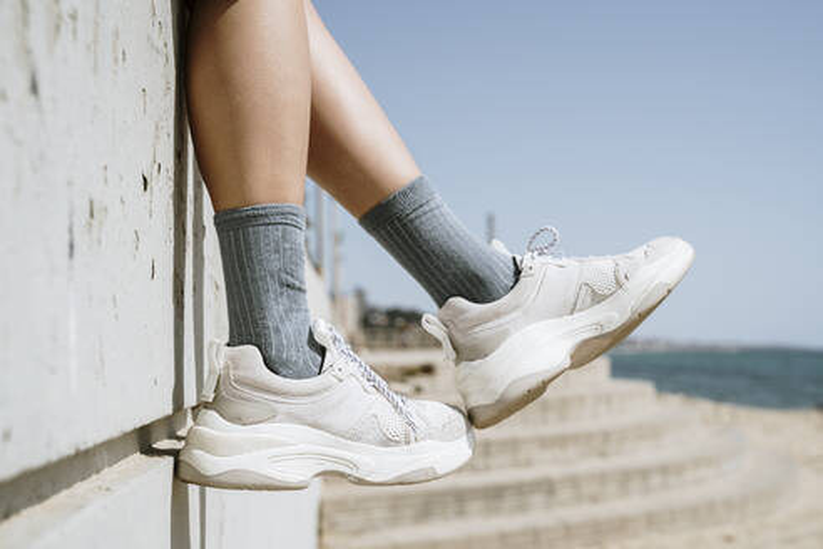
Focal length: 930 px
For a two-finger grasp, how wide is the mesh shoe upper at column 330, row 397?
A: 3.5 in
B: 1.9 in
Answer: A
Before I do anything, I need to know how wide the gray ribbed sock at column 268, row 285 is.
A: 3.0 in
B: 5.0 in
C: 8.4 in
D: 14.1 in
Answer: A
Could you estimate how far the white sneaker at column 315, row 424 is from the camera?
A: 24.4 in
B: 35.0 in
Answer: B
